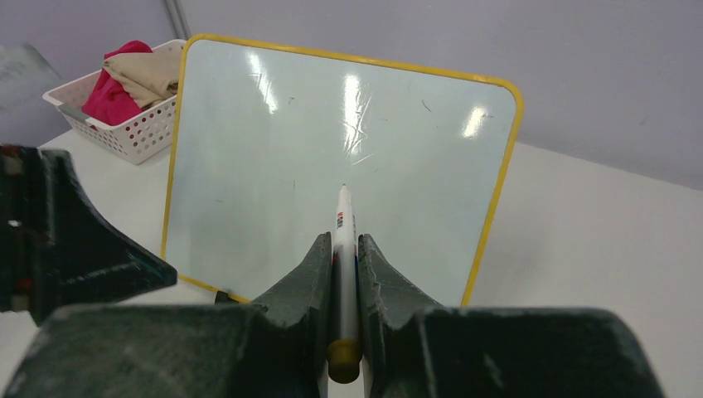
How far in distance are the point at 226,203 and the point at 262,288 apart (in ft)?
0.329

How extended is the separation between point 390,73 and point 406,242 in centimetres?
15.6

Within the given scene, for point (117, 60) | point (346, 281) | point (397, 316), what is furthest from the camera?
point (117, 60)

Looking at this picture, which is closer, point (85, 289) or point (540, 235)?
point (85, 289)

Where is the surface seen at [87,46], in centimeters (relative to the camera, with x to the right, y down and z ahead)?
(-53.3, -31.2, 72.1)

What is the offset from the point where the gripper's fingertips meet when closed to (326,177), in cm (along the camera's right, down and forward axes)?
(-2.2, -4.0, 20.4)

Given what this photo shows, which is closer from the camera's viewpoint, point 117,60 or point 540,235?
point 540,235

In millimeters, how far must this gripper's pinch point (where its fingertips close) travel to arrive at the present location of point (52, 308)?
182

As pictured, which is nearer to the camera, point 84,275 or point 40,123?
point 84,275

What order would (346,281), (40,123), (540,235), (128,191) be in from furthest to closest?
(40,123)
(128,191)
(540,235)
(346,281)

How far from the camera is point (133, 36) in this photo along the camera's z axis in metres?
0.797

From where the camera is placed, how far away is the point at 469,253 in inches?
12.75

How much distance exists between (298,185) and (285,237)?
0.189 ft

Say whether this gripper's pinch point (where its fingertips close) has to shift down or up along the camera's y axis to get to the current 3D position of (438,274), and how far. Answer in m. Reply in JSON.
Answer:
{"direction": "down", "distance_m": 0.052}

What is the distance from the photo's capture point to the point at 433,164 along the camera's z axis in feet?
1.054

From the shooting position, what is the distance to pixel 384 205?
340 mm

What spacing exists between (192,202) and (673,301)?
57.9 cm

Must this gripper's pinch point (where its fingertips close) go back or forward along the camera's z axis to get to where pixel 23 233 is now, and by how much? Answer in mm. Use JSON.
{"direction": "forward", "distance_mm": 50}

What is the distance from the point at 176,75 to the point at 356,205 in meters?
0.481

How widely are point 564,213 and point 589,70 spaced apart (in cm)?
22.6

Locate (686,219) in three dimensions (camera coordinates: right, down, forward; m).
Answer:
(0.490, 0.028, 0.517)

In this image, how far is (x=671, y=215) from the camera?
1.719 ft

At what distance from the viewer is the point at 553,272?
45.7 centimetres

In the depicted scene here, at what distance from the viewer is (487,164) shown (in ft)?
1.010

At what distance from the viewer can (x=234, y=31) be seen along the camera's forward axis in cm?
81.9

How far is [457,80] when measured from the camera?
12.06 inches

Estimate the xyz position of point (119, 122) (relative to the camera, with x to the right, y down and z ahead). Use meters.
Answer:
(-0.390, -0.133, 0.604)
